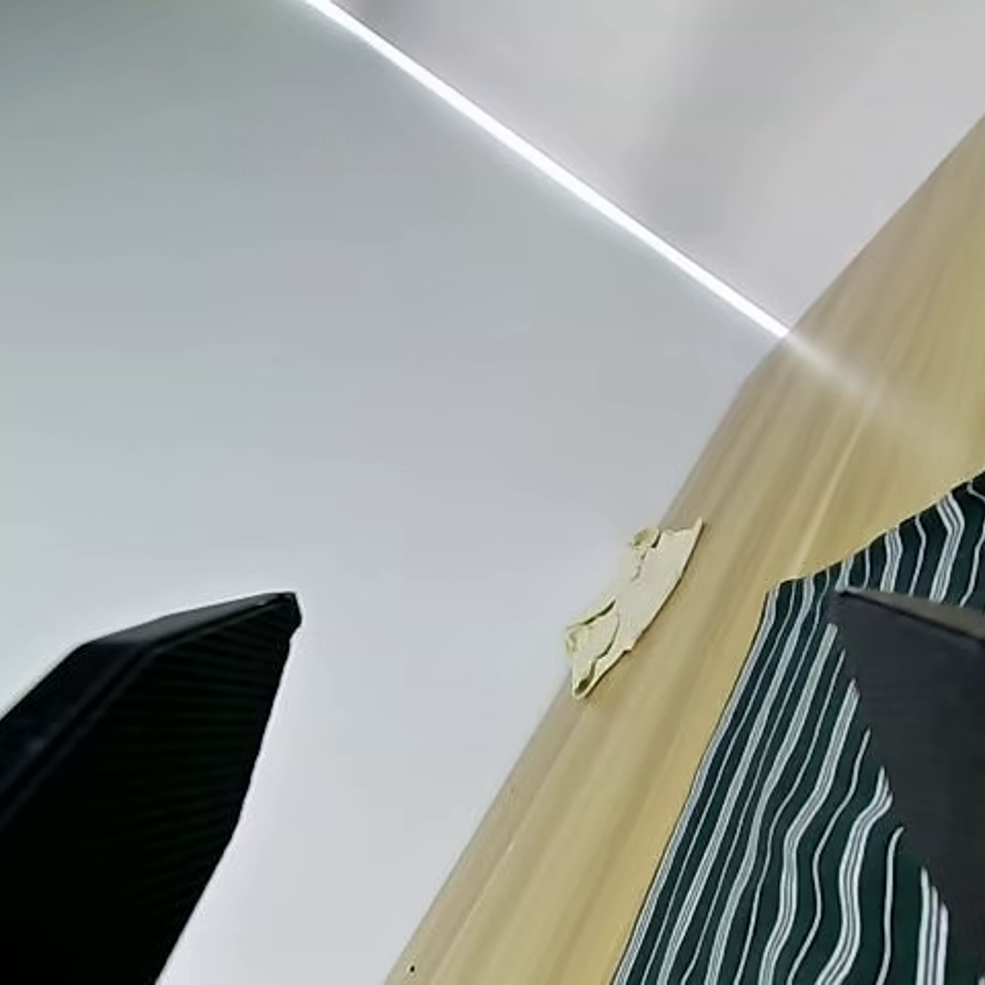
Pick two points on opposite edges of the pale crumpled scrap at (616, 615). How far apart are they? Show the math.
True size ≈ 21.5 cm
Opposite edges: (569, 682), (678, 530)
Size in the image = √((678 - 569)² + (682 - 530)²) = 187 px
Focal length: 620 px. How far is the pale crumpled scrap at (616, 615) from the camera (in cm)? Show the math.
Distance from the camera = focal length × true size / size in the image = 620 × 21.5 / 187 = 71.3 cm
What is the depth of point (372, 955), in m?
0.619
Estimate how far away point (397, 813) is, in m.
0.658
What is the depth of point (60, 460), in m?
0.641
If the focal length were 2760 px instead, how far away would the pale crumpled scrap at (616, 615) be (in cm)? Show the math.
Distance from the camera = focal length × true size / size in the image = 2760 × 21.5 / 187 = 317.3 cm
